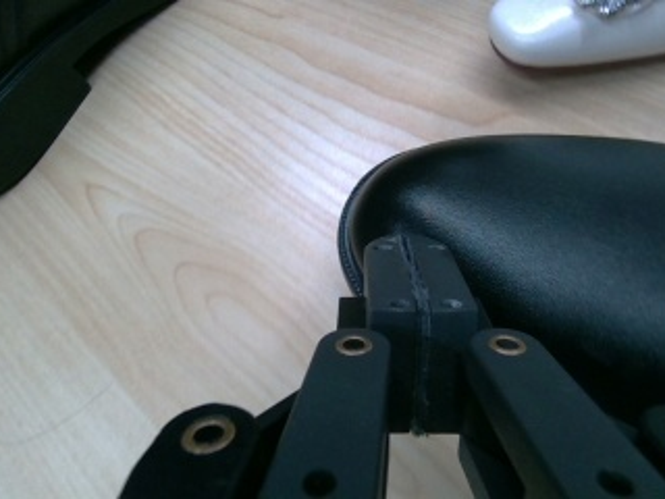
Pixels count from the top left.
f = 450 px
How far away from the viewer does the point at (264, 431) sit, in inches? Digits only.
2.5
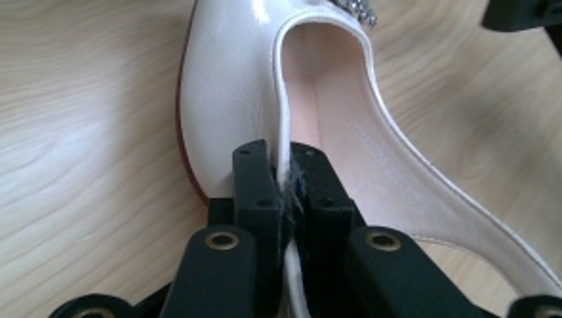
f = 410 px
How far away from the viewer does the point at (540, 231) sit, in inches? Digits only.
13.0
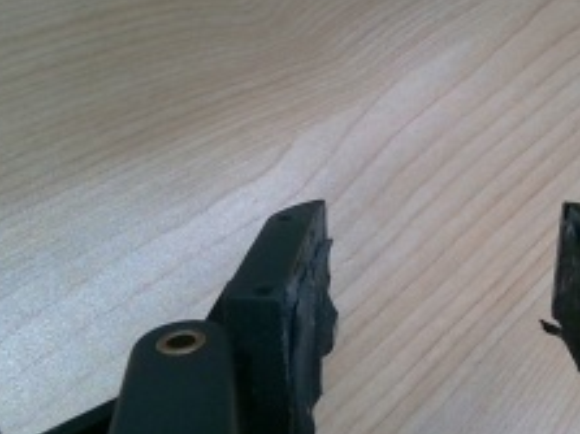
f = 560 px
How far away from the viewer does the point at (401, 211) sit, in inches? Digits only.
6.2
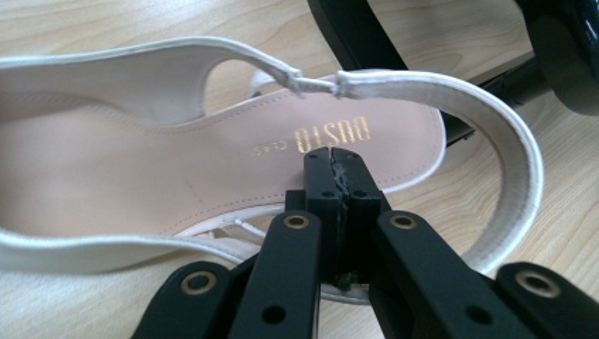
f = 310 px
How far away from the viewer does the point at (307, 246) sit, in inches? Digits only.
2.5
